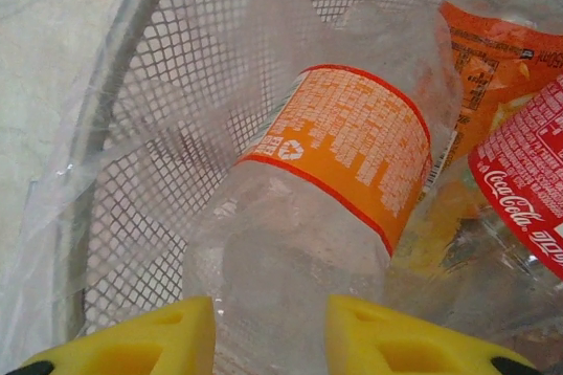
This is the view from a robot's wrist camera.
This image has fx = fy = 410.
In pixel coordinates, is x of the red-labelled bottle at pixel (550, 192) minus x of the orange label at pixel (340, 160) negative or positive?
Positive

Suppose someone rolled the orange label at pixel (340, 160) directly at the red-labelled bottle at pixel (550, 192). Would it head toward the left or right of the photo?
Right

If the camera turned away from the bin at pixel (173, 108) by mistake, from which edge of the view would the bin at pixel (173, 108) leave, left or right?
Left

